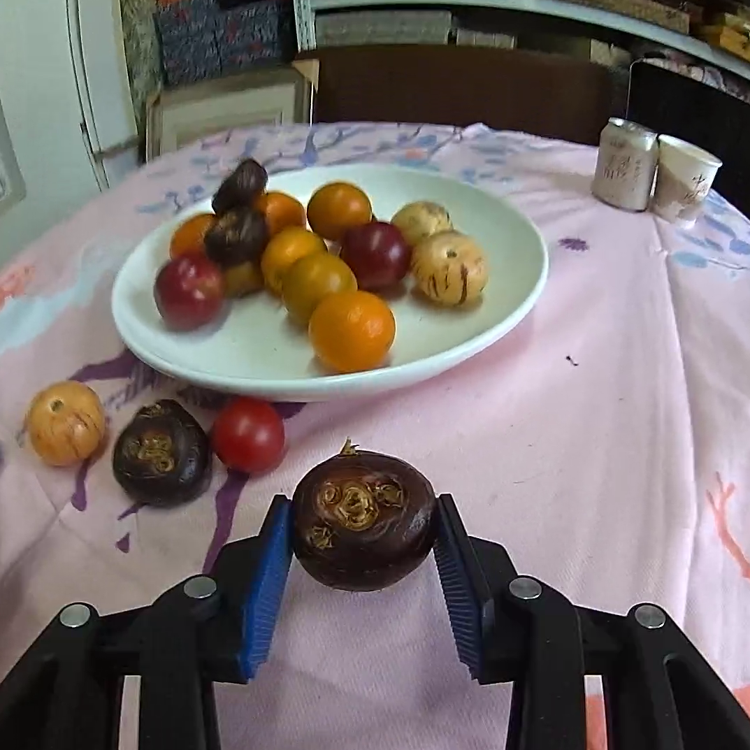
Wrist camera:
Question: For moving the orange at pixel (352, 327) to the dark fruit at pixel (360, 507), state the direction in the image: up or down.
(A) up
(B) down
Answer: (B)

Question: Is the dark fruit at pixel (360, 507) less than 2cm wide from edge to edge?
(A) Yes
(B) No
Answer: (B)

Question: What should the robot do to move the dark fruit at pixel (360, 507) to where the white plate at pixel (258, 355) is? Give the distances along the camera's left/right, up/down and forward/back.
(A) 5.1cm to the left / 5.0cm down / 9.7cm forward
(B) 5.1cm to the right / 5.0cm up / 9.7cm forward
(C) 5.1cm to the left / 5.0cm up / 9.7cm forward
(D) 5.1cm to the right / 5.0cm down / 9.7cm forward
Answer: (C)

